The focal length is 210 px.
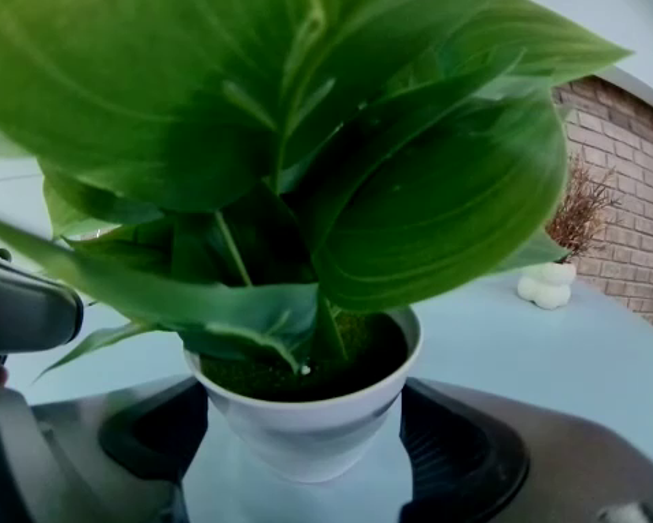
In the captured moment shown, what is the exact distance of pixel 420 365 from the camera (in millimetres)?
182

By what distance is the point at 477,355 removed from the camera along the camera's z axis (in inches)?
7.26

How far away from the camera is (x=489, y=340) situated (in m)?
0.206

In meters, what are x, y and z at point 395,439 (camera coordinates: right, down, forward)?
(0.050, 0.118, 0.109)

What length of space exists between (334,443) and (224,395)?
42 mm

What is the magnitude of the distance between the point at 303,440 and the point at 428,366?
17.1cm

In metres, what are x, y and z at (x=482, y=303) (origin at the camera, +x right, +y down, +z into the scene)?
(0.264, 0.065, 0.303)

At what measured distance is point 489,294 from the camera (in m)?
0.339

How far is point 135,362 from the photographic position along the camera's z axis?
0.541 ft

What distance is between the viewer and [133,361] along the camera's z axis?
16.6cm

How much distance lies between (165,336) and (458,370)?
356 mm

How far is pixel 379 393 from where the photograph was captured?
0.053m

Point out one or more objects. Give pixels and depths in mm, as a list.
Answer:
- white pot [308, 419]: 46 mm

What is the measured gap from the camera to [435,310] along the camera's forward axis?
295mm
